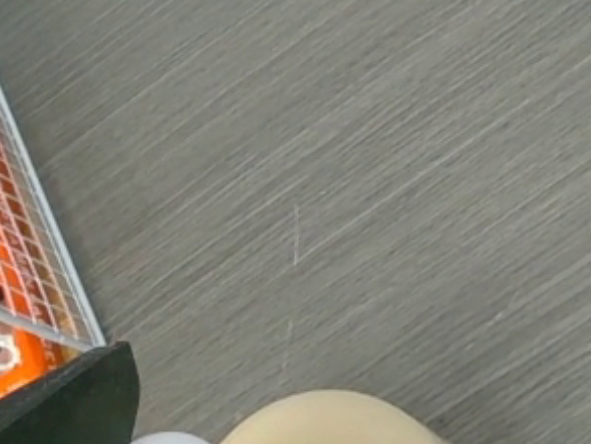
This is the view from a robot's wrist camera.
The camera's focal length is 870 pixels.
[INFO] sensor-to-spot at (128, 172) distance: 16.9 inches
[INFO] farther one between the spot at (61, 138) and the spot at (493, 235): The spot at (61, 138)
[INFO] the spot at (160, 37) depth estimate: 17.8 inches
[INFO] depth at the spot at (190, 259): 15.6 inches
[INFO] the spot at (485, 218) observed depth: 13.7 inches
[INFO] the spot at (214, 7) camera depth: 17.6 inches
